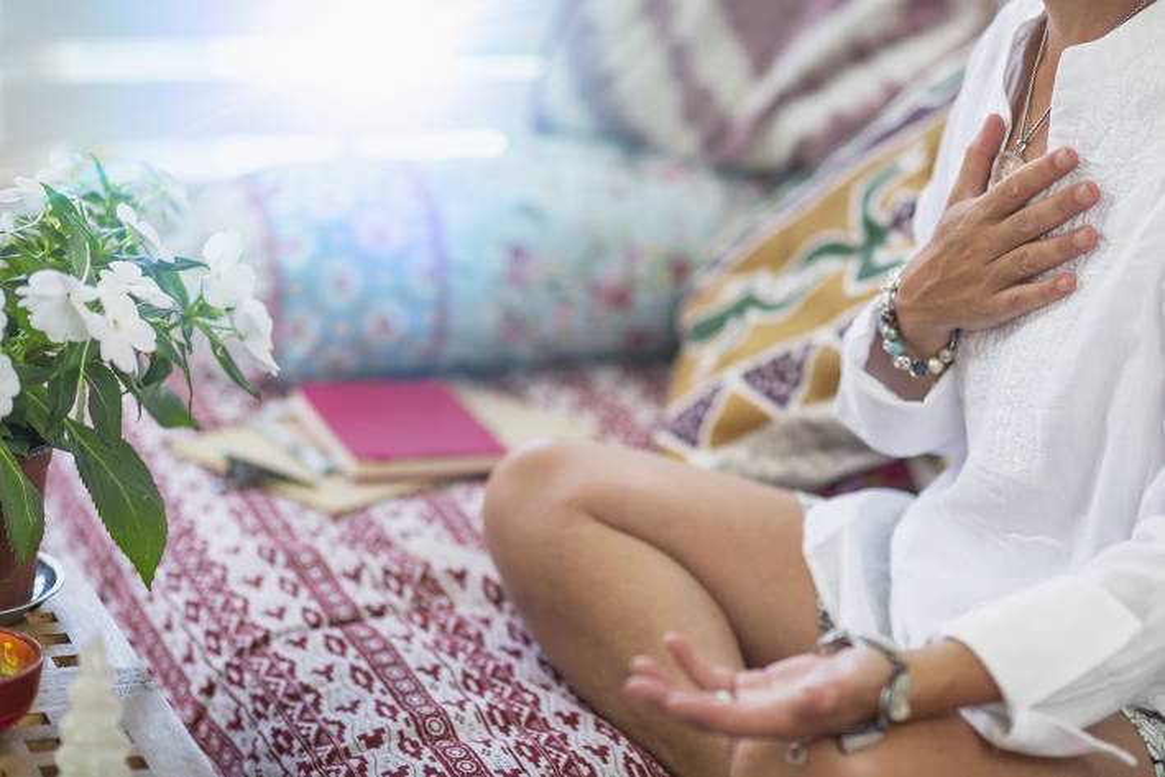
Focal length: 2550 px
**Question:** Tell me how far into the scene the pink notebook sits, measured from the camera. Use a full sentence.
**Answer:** The image puts the pink notebook at a depth of 2.43 meters.

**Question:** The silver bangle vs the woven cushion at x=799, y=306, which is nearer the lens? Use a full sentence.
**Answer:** In this photo, of the silver bangle and the woven cushion at x=799, y=306, the one closer to the camera is the silver bangle.

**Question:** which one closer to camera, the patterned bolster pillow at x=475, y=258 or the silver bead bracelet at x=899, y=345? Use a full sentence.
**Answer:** Comparing the patterned bolster pillow at x=475, y=258 with the silver bead bracelet at x=899, y=345, the nearer to the camera is the silver bead bracelet.

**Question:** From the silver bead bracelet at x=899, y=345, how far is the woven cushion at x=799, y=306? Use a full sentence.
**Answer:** Taking depth into account, the silver bead bracelet at x=899, y=345 and the woven cushion at x=799, y=306 are 0.54 meters apart.

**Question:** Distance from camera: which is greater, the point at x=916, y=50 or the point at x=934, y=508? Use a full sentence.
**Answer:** Comparing the point at x=934, y=508 and the point at x=916, y=50, the more distant object is the point at x=916, y=50.

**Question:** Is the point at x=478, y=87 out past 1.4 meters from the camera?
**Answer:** Yes

